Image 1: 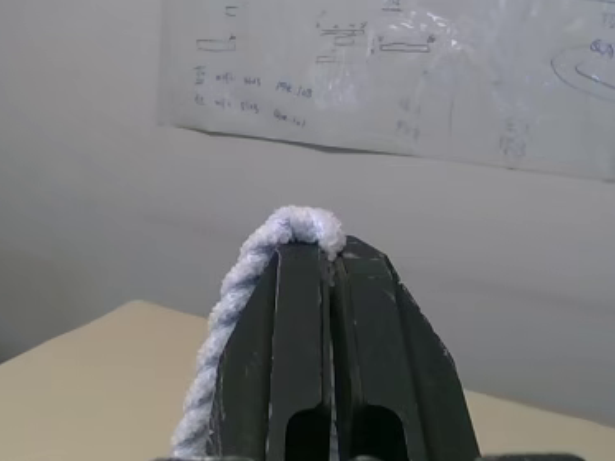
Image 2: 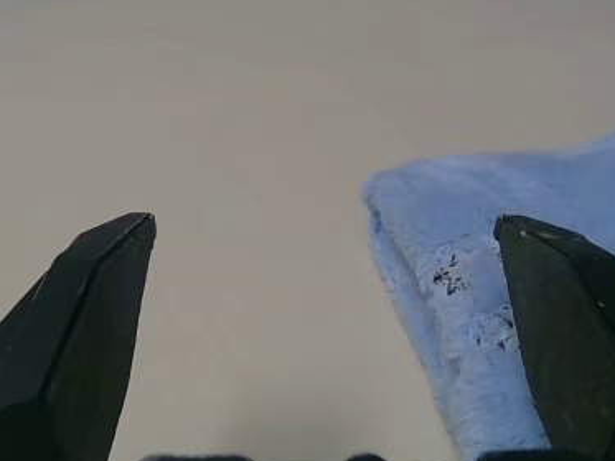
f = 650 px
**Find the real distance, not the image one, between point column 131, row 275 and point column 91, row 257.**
roughly 0.012 metres

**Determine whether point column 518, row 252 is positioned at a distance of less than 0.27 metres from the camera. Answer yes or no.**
yes

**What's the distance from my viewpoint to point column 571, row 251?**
roughly 0.104 metres

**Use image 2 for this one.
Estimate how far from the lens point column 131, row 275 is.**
roughly 0.107 metres

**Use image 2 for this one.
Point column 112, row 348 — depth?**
roughly 0.100 metres

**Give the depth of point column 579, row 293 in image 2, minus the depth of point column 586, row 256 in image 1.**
-0.791 metres

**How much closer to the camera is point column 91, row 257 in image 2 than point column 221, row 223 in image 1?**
0.960 metres

